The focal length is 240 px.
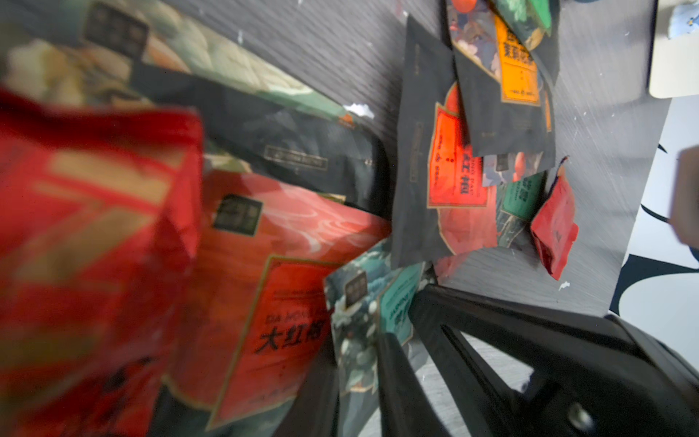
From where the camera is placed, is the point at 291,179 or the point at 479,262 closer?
the point at 291,179

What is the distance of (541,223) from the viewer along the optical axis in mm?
172

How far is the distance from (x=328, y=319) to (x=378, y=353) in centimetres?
2.1

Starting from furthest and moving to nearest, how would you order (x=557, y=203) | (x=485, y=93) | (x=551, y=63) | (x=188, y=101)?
(x=557, y=203) → (x=551, y=63) → (x=485, y=93) → (x=188, y=101)

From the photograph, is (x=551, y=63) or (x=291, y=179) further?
(x=551, y=63)

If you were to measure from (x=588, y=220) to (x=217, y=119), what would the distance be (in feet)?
1.229

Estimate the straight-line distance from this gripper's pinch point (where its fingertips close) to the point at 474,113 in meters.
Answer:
0.099

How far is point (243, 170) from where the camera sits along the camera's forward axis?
0.213 feet

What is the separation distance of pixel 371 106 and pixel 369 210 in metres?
0.037

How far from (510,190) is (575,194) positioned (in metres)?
0.147

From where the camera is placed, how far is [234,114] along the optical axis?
0.064m

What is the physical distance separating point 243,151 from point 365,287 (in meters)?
0.055

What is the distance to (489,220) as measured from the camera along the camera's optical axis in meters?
0.129

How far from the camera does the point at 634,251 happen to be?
48.5 centimetres

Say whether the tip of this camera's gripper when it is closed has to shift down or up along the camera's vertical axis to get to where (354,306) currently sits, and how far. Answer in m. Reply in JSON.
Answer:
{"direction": "up", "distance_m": 0.021}

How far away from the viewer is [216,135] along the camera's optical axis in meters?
0.062

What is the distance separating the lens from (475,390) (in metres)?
0.096

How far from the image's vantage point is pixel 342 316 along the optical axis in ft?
0.254

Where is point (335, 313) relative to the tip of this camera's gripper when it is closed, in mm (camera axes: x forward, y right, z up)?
(-20, -6, 21)

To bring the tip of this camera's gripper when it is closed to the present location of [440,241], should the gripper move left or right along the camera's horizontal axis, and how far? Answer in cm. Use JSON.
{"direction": "right", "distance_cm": 3.7}

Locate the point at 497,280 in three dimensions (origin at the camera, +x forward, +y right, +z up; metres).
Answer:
(0.177, 0.105, -0.046)

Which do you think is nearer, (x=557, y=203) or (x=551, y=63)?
(x=551, y=63)

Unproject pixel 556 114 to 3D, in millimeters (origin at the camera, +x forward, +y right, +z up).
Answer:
(185, 154, 69)

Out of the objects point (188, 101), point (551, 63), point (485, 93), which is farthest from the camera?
point (551, 63)

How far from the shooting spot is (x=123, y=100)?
0.178 ft

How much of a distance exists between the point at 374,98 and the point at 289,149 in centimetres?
4.1

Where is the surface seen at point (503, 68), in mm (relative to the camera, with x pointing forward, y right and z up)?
(106, 65, 59)
